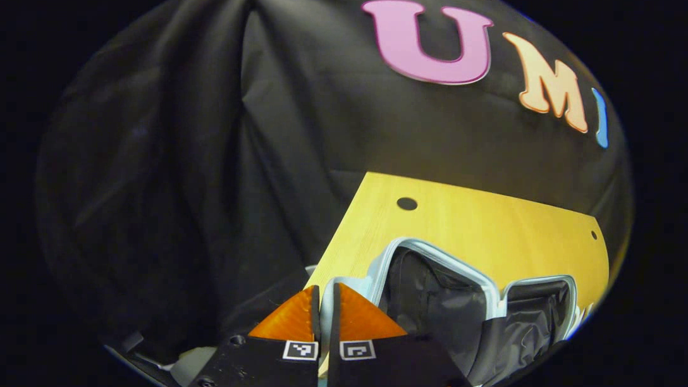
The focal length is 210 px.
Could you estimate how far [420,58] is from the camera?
0.25 metres

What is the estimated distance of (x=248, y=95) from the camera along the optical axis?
16.16 inches

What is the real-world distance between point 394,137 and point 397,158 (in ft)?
0.18

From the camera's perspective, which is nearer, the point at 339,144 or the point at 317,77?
the point at 317,77

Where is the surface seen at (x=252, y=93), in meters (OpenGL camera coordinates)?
(-0.217, 0.281, -0.404)

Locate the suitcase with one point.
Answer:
(430,254)

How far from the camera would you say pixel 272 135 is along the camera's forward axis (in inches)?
18.74

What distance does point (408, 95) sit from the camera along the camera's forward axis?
0.31m

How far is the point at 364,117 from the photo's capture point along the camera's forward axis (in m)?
0.37

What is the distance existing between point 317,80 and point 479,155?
360 mm

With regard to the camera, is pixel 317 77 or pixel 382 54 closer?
pixel 382 54

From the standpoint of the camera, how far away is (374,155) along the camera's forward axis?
1.398ft

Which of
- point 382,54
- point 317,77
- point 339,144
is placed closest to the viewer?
point 382,54

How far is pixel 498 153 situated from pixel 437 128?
0.14 metres

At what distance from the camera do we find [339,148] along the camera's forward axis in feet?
1.46

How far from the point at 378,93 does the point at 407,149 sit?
0.14 metres

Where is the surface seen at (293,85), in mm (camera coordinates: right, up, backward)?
(-104, 265, -369)

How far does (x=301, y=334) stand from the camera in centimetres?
7.6
